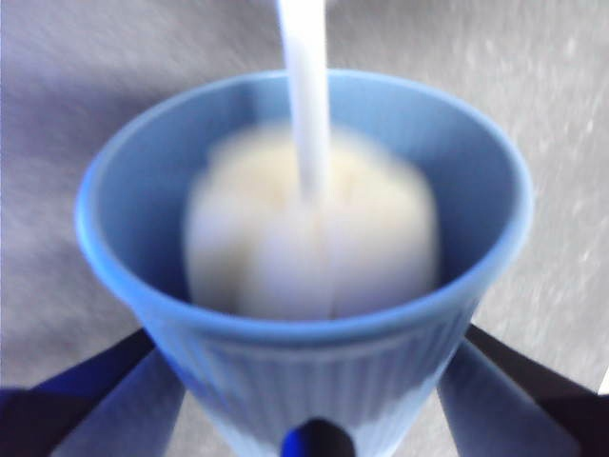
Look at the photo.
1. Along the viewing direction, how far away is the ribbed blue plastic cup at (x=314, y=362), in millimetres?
I'd estimate 57 mm.
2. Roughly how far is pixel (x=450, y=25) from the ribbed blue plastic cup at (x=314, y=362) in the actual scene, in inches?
7.6 in
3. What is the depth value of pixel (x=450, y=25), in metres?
Estimated at 0.201 m.
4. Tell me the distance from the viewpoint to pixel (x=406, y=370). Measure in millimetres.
It's about 67 mm away.
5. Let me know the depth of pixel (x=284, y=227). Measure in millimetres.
The depth is 110 mm.
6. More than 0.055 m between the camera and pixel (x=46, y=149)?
Yes
